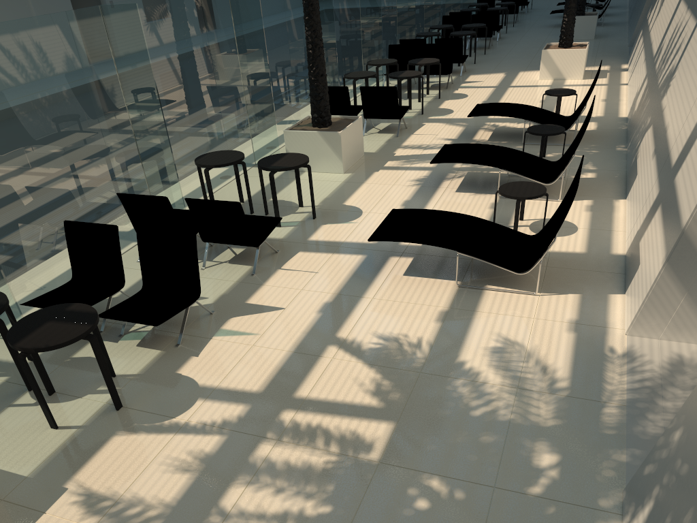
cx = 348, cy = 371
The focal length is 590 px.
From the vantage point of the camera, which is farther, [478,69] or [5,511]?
[478,69]

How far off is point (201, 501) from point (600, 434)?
2.91 metres

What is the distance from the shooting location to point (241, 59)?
9.32 m

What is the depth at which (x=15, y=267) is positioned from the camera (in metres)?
6.16

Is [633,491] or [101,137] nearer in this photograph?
[633,491]

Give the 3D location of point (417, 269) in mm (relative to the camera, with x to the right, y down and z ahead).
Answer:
(780, -1159, 6704)

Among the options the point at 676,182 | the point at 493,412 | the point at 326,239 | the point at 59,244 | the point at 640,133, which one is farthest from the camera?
the point at 640,133

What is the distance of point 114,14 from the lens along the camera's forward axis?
664 centimetres

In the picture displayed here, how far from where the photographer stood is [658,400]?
463cm

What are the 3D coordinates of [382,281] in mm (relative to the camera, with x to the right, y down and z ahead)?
(378, -993, 6523)

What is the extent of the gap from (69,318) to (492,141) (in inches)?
326

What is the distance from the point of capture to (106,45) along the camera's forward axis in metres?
6.82

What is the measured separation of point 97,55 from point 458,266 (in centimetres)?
474

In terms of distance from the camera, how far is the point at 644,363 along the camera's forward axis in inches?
198

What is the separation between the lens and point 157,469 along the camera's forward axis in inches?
173

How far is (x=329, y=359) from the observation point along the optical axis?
538cm

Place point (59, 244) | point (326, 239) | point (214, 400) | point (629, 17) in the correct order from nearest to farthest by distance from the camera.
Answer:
point (214, 400), point (59, 244), point (326, 239), point (629, 17)

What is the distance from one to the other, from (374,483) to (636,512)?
1648 mm

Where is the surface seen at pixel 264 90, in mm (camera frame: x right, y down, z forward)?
(-1343, -4490, 9483)

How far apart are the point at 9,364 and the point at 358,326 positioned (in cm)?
337

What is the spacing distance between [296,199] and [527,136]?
15.3 feet

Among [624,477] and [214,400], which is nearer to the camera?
[624,477]

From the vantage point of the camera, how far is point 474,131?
1106 cm
